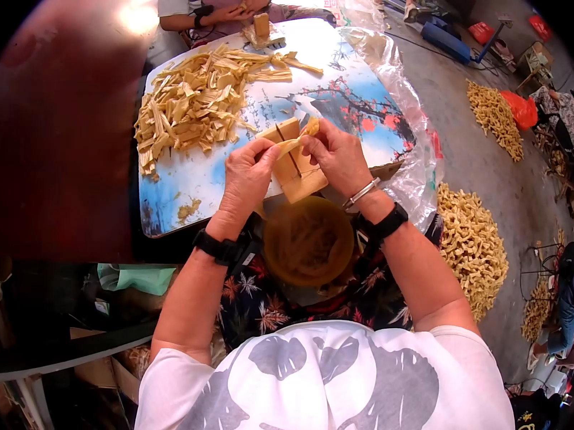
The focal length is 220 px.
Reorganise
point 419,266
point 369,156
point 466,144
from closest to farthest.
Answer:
point 419,266, point 369,156, point 466,144

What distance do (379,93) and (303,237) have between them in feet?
1.586

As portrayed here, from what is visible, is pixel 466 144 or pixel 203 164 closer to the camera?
pixel 203 164

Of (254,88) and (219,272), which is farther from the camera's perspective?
(254,88)

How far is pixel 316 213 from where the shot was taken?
75.6 cm

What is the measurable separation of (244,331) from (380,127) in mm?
492

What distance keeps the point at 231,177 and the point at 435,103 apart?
1.206m

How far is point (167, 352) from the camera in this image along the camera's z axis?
0.209 metres

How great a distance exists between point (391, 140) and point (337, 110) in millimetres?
123

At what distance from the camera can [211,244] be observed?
0.884 ft

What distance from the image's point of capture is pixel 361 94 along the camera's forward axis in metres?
0.414

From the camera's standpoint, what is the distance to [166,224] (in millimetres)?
383

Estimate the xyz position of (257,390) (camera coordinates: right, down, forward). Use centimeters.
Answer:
(-3.0, 17.4, 16.8)

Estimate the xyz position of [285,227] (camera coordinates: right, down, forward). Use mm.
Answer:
(-4, 39, 685)

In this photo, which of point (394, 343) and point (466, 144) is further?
point (466, 144)

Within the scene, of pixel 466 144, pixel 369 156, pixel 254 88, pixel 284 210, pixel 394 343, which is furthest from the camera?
pixel 466 144

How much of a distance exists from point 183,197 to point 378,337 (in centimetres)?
41.0

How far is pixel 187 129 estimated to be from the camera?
40.7 cm

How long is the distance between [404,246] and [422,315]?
0.379 ft

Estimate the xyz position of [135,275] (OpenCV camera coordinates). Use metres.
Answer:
(-0.451, 0.170, 0.525)

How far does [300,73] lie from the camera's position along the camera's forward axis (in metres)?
0.439

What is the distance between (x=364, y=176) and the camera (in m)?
0.276

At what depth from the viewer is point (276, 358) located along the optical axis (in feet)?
0.765
